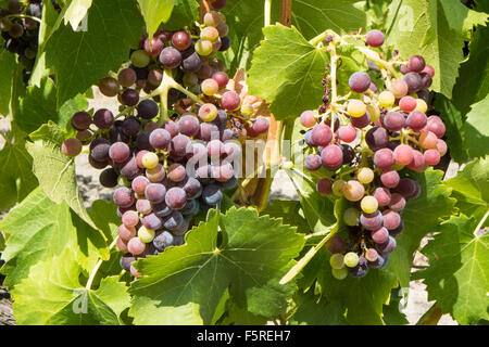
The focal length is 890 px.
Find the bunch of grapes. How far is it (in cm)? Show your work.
Position in the image: (374, 158)
Edges: (352, 275), (383, 35)
Apparent span = sqrt((383 - 352)**2 + (275 - 35)**2) = 242 px
Physical span ~ 17.0 cm
Depth = focal length * physical span / apparent span = 890 * 17.0 / 242 = 62.5 cm
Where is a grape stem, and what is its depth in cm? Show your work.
Position in the image: (164, 93)
Edges: (161, 124), (171, 71)
Apparent span = sqrt((171 - 161)**2 + (124 - 71)**2) = 54 px
Physical span ~ 3.8 cm
Depth = focal length * physical span / apparent span = 890 * 3.8 / 54 = 62.6 cm
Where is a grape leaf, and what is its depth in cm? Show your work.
Position in the image: (212, 268)
Edges: (129, 311), (292, 229)
Apparent span = sqrt((292 - 129)**2 + (311 - 229)**2) = 182 px
Physical span ~ 13.1 cm
Depth = focal length * physical span / apparent span = 890 * 13.1 / 182 = 64.1 cm
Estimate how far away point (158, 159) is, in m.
0.603
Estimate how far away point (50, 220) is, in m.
0.727
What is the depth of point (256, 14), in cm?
74.3
